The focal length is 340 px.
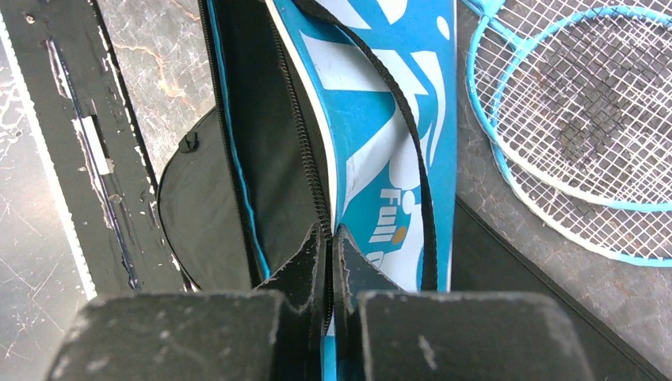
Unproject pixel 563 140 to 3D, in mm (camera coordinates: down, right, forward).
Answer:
(-47, 211, 313)

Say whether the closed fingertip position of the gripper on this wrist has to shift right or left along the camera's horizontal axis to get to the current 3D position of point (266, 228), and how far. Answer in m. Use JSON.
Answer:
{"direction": "left", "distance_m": 0.061}

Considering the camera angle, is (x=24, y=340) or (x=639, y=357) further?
(x=24, y=340)

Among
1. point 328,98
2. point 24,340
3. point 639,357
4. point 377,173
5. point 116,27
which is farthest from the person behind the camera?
point 24,340

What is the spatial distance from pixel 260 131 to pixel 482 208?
0.222m

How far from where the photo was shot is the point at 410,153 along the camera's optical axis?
0.596 ft

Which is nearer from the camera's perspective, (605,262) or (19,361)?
(605,262)

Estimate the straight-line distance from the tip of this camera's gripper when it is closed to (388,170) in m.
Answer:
0.044

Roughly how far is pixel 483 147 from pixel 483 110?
0.114 ft

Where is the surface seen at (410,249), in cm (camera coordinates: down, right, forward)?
(3.4, 4.5, 20.3)

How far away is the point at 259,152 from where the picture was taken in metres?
0.313

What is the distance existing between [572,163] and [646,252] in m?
0.102

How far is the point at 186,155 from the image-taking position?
1.090ft

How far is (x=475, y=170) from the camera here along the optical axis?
32.9 cm

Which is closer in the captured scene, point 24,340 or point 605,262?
point 605,262

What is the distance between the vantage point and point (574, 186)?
1.025ft

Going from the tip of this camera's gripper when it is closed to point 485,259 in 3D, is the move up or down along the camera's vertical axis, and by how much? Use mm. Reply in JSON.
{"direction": "down", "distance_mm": 45}

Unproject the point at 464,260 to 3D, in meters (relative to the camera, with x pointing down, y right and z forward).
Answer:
(0.063, 0.119, 0.312)

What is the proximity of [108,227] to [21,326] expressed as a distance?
0.179 meters

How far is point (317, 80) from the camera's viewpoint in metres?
0.127

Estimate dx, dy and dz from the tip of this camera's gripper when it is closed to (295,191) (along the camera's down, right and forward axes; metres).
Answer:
(-0.017, -0.033, 0.161)

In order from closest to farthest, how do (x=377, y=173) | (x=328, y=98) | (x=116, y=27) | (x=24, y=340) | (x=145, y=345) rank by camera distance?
(x=145, y=345)
(x=328, y=98)
(x=377, y=173)
(x=116, y=27)
(x=24, y=340)

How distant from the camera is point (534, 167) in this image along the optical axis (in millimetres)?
303

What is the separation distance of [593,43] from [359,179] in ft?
0.979

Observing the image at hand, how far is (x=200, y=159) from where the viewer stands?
12.99 inches

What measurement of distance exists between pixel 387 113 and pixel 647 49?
301 millimetres

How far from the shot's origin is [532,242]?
1.061 feet
